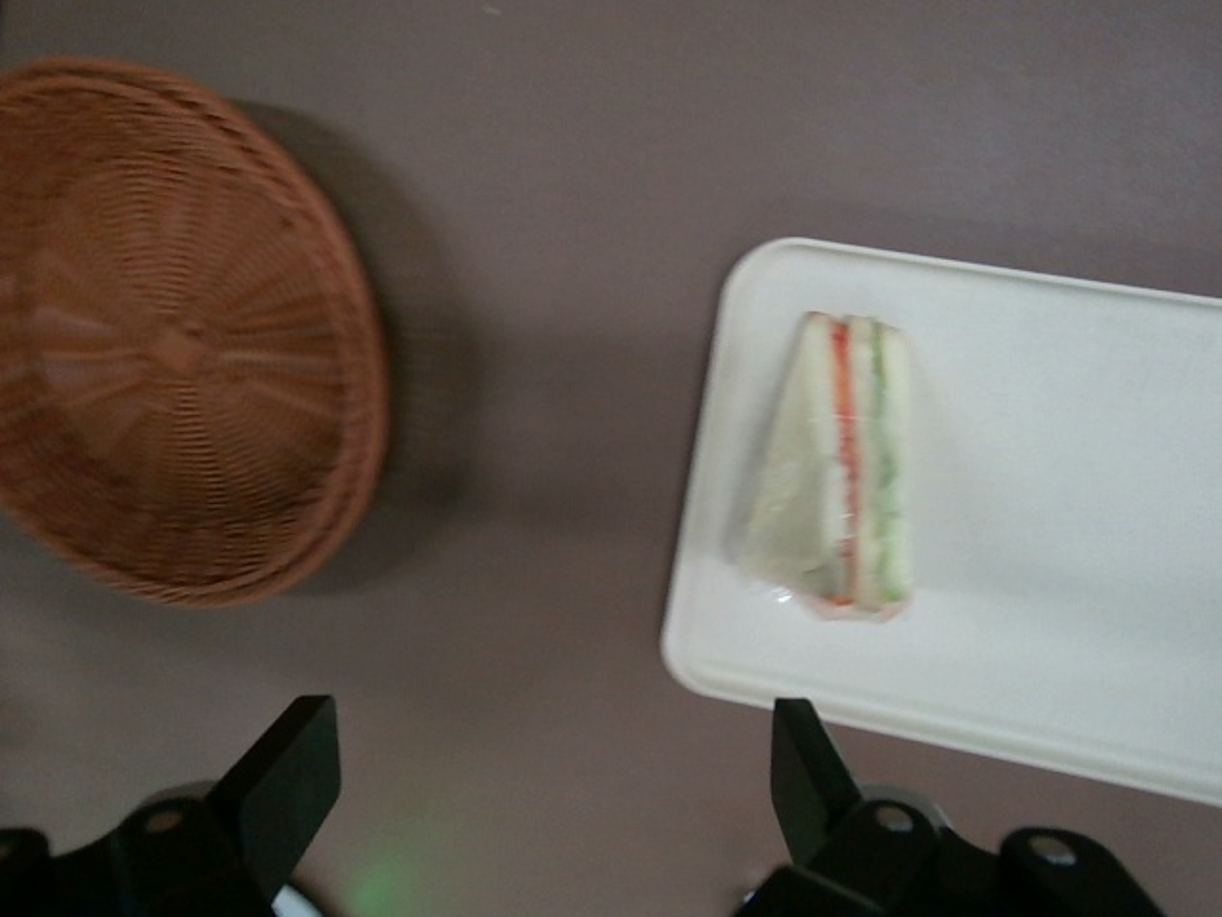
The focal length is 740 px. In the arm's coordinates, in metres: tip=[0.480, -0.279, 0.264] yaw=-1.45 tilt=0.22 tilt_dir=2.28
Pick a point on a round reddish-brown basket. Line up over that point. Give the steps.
Round reddish-brown basket: at (172, 325)
Spot straight below the gripper: (678, 430)
Gap right in the picture: about -0.293 m
Gap up in the picture: about 0.057 m
Picture right, in the arm's axes = (cos(yaw), sin(yaw)) = (cos(-1.45), sin(-1.45)) = (0.121, -0.993)
Picture up, in the arm's axes = (-sin(yaw), cos(yaw)) = (0.993, 0.121)
Move = gap right * picture right + gap up * picture up = -0.293 * (0.121, -0.993) + 0.057 * (0.993, 0.121) = (0.021, 0.298) m
Target = tip + move = (0.480, -0.279) + (0.021, 0.298) = (0.501, 0.019) m
Length of the move = sqrt(0.021^2 + 0.298^2) = 0.299 m
Lined up before moving (within 0.02 m)? 0.299 >= 0.02, so no
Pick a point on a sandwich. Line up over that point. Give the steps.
Sandwich: at (839, 469)
Spot straight below the gripper: (678, 430)
Gap right in the picture: about 0.080 m
Gap up in the picture: about 0.000 m
Picture right, in the arm's axes = (cos(yaw), sin(yaw)) = (cos(-1.45), sin(-1.45)) = (0.121, -0.993)
Picture up, in the arm's axes = (-sin(yaw), cos(yaw)) = (0.993, 0.121)
Move = gap right * picture right + gap up * picture up = 0.080 * (0.121, -0.993) + 0.000 * (0.993, 0.121) = (0.010, -0.079) m
Target = tip + move = (0.480, -0.279) + (0.010, -0.079) = (0.490, -0.358) m
Length of the move = sqrt(0.010^2 + (-0.079)^2) = 0.080 m
Lined up before moving (within 0.02 m)? 0.080 >= 0.02, so no
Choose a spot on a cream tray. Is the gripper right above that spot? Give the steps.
Cream tray: at (1068, 537)
Spot straight below the gripper: (678, 430)
Gap right in the picture: about 0.207 m
Gap up in the picture: about -0.050 m
Picture right, in the arm's axes = (cos(yaw), sin(yaw)) = (cos(-1.45), sin(-1.45)) = (0.121, -0.993)
Picture up, in the arm's axes = (-sin(yaw), cos(yaw)) = (0.993, 0.121)
Move = gap right * picture right + gap up * picture up = 0.207 * (0.121, -0.993) + (-0.050) * (0.993, 0.121) = (-0.025, -0.212) m
Target = tip + move = (0.480, -0.279) + (-0.025, -0.212) = (0.455, -0.491) m
Length of the move = sqrt((-0.025)^2 + (-0.212)^2) = 0.213 m
Lined up (within 0.02 m)? 0.213 >= 0.02, so no
